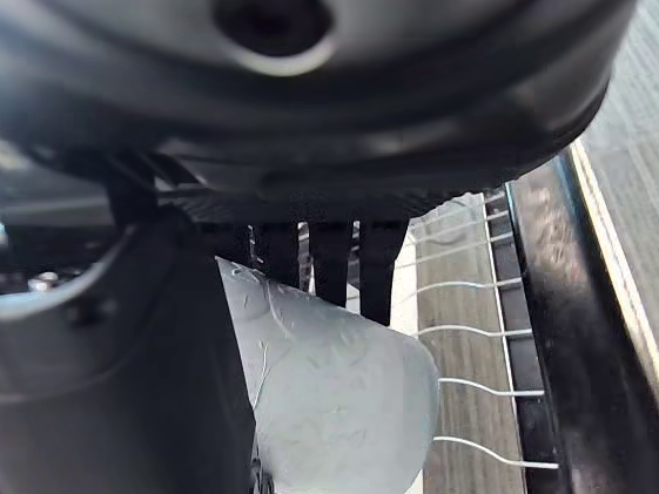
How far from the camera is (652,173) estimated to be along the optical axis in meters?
0.66

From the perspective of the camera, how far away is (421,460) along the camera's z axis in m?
0.11

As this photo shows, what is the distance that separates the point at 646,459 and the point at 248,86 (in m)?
0.14

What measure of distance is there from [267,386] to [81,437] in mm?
52

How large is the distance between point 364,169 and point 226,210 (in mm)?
29

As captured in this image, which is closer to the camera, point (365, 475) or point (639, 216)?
point (365, 475)

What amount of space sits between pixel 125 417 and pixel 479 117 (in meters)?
0.07

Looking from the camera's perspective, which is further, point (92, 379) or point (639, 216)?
point (639, 216)

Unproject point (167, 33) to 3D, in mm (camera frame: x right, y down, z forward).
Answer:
(-18, -24, 40)

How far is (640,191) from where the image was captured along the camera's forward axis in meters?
0.66

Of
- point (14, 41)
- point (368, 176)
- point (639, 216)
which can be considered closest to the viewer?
point (14, 41)

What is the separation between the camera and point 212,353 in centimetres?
6.4

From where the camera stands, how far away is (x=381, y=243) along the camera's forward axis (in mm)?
128

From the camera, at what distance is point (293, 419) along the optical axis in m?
0.10

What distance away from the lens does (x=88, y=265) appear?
1.98 inches

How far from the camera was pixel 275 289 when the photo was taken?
0.11 meters

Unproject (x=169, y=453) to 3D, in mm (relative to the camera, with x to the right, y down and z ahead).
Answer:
(-25, 33, 56)
